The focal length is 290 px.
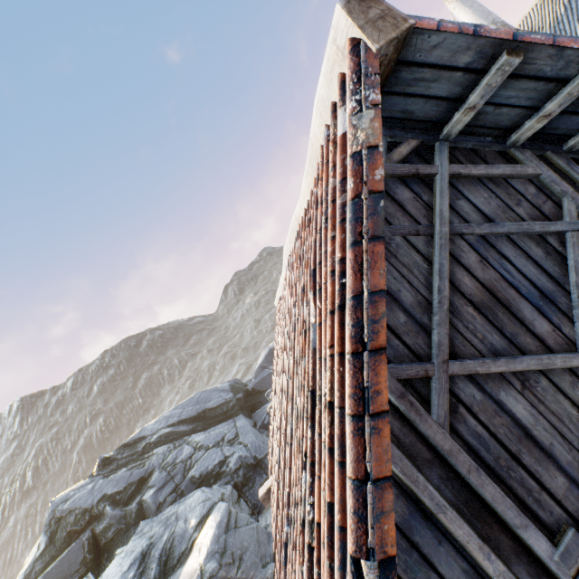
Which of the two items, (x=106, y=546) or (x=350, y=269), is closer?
(x=350, y=269)

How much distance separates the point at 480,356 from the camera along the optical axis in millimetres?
1777

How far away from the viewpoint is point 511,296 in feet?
6.21

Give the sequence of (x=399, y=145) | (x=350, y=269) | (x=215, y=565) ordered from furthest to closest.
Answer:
(x=215, y=565) > (x=399, y=145) > (x=350, y=269)

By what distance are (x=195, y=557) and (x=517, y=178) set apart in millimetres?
11754

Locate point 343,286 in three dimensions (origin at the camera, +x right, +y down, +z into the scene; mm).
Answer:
(248, -15, 1336)

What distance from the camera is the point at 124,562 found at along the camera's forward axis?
10.3m

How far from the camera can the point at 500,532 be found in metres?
1.56

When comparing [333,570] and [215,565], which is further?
[215,565]

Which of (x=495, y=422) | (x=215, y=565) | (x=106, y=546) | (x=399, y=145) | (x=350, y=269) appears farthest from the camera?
(x=106, y=546)

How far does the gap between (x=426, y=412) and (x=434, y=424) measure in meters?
0.08

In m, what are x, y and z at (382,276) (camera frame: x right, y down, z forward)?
(0.36, -0.05, 1.14)

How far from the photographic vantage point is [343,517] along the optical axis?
1.11 meters

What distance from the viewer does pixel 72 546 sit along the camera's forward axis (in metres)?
13.6

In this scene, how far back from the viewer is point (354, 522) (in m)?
0.96

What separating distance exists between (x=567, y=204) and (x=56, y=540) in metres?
23.3

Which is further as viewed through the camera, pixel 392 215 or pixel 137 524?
pixel 137 524

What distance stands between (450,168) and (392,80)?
0.72 metres

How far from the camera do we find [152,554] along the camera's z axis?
987cm

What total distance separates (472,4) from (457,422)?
20416mm

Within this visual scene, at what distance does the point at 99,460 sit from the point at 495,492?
887 inches

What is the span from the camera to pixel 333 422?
136 centimetres

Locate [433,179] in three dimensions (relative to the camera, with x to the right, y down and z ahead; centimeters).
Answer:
(102, -78, 205)
